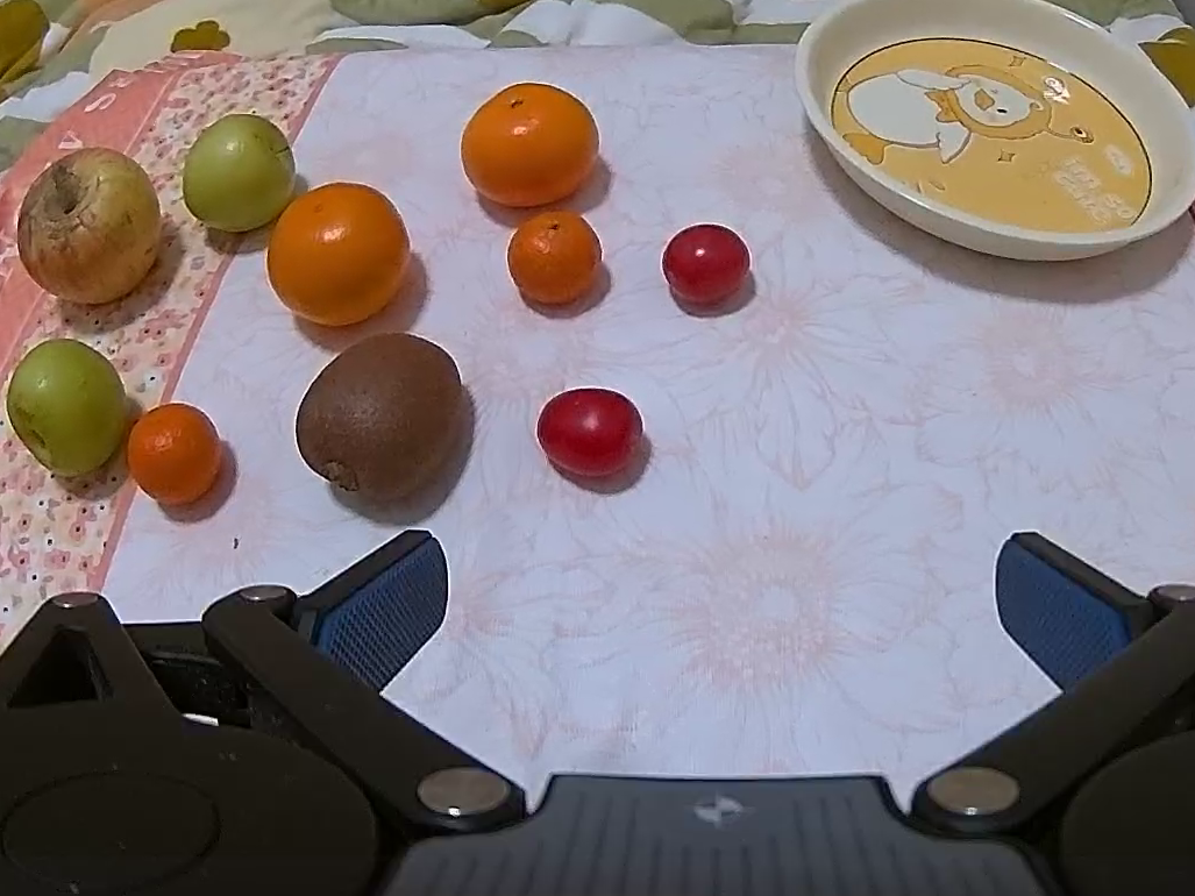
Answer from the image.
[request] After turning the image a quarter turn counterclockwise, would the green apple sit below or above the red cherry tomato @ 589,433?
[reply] below
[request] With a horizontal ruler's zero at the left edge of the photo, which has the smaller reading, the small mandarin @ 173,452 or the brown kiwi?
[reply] the small mandarin
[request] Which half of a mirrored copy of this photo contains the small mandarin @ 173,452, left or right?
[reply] right
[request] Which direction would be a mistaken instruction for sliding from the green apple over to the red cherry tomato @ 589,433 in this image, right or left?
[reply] left
